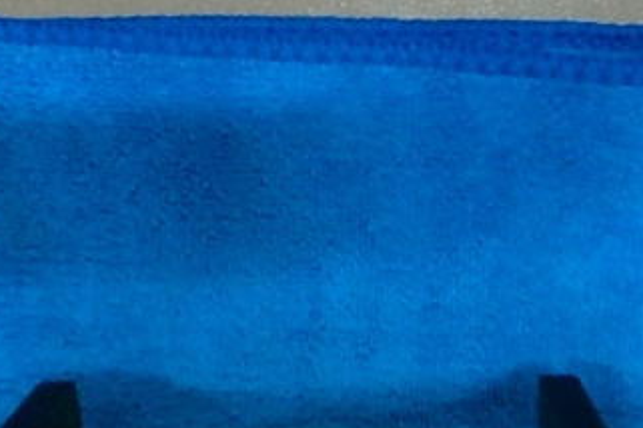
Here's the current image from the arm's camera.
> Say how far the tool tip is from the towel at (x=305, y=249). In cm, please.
Approximately 3.8 cm.
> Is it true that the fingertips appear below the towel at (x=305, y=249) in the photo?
Yes.
